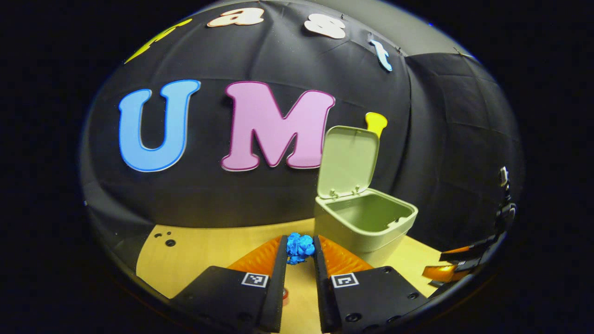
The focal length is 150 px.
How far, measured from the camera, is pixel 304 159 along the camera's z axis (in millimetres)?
501

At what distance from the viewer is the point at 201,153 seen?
369mm

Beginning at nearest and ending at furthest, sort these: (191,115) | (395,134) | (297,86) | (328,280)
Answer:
(328,280) → (191,115) → (297,86) → (395,134)

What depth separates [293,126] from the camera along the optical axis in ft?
1.474

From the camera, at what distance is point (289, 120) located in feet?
1.440

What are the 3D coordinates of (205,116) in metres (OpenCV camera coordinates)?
(-0.263, -0.178, 0.338)

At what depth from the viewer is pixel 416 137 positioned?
67.3cm

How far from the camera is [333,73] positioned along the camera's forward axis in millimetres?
436

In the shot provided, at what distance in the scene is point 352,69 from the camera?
45.7 centimetres

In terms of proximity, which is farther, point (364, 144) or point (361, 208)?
point (361, 208)

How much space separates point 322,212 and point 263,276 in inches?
10.75

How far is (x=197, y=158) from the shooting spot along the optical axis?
36.8cm

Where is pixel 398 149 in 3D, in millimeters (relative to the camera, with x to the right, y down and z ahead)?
(598, -146, 727)

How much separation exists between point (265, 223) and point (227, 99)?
539mm

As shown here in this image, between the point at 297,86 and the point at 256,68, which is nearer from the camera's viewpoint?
the point at 256,68

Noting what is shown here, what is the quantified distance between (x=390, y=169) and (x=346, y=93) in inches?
21.57

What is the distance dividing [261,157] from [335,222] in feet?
0.999

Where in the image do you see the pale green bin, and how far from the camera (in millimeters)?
[366, 227], 438 millimeters

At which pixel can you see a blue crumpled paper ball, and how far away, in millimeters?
(300, 248), 116 millimeters
